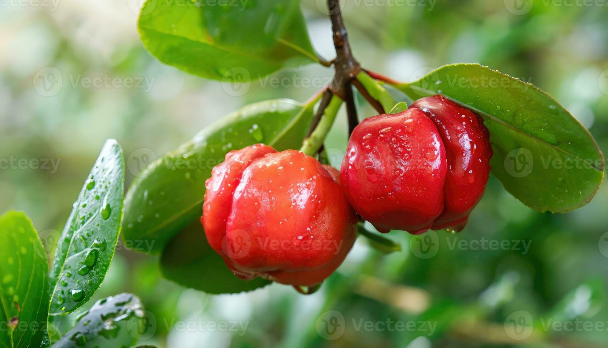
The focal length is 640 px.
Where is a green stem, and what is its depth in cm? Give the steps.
Pixel: (322, 128)
Endpoints: (307, 154), (339, 97)
Apparent span = sqrt((339 - 307)^2 + (154 - 97)^2) = 65 px
True span: about 1.1 cm
Depth = focal length * true span / apparent span = 640 * 1.1 / 65 = 10.8 cm
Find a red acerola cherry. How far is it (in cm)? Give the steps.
Pixel: (278, 216)
Endpoints: (208, 178), (347, 253)
Apparent span = sqrt((347 - 208)^2 + (253 - 178)^2) = 158 px
True span: about 2.2 cm
Depth = focal length * true span / apparent span = 640 * 2.2 / 158 = 8.9 cm
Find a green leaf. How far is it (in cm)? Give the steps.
Pixel: (194, 165)
Endpoints: (123, 233), (312, 101)
Apparent span = sqrt((312 - 123)^2 + (233 - 101)^2) = 231 px
True span: about 4.0 cm
Depth = focal length * true span / apparent span = 640 * 4.0 / 231 = 11.1 cm
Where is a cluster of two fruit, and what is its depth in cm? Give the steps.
Pixel: (374, 183)
Endpoints: (208, 239), (490, 146)
Apparent span = sqrt((490 - 208)^2 + (239 - 146)^2) = 297 px
True span: about 4.1 cm
Depth = focal length * true span / apparent span = 640 * 4.1 / 297 = 8.8 cm
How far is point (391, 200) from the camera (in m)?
0.085
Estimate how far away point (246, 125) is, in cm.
11.1
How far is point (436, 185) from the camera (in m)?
0.085
